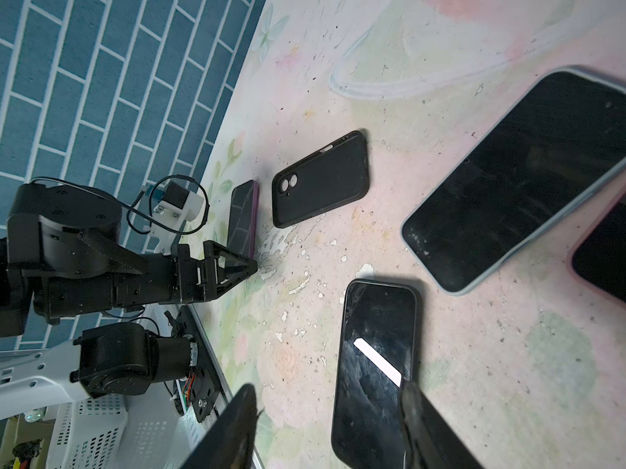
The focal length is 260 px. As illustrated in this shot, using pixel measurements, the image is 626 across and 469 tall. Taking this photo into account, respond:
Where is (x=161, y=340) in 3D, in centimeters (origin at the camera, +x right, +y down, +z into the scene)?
(-23.6, 15.6, 41.7)

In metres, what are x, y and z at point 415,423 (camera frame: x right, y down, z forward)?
(0.029, 0.050, 0.071)

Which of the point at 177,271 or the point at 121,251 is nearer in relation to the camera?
the point at 121,251

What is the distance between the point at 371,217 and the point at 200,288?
0.670 feet

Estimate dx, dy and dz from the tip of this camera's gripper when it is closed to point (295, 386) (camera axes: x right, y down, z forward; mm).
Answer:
(-22, 107, 200)

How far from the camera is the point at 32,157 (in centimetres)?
48.6

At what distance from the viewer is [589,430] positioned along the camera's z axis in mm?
135

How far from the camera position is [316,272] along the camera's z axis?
0.998ft

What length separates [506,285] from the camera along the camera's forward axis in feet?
0.578

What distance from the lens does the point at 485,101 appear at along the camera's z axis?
21.1 cm

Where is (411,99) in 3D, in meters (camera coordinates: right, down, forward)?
(0.098, -0.124, 0.261)

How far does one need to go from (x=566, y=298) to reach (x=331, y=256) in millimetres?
194

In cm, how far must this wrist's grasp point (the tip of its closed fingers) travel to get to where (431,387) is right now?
14.9

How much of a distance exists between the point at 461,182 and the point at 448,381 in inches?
5.58

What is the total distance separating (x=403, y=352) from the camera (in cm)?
20.7

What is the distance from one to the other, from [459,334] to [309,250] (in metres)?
0.179

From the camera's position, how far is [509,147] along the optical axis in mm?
183

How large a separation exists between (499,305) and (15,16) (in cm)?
70.7

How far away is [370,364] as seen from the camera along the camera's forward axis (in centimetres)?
22.5

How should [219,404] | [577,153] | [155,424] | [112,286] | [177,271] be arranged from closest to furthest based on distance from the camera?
[577,153]
[112,286]
[177,271]
[219,404]
[155,424]

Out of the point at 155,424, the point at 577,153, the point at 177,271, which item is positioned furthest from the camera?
the point at 155,424

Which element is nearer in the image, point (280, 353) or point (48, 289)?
point (48, 289)

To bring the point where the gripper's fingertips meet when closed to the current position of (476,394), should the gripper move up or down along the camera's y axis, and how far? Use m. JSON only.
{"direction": "down", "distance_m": 0.051}

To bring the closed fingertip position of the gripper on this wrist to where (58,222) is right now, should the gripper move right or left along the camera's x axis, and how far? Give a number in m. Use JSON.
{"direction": "left", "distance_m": 0.188}

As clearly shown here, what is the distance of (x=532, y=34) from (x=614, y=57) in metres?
0.056

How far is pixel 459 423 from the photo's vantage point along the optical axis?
0.586ft

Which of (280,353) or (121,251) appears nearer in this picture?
(121,251)
